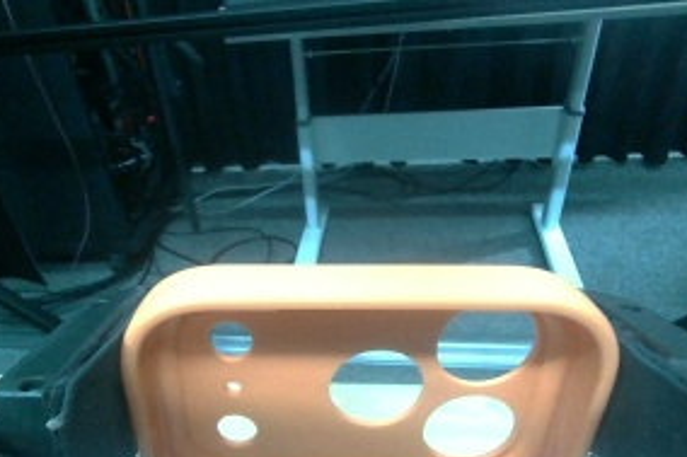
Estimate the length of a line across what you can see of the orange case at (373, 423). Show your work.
Real span ≈ 7.2 cm
Edges: (134, 423), (596, 423)
Apparent span = 596 - 134 = 462 px
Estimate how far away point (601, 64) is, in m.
1.764
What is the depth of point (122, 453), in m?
0.082
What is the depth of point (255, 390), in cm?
8.7
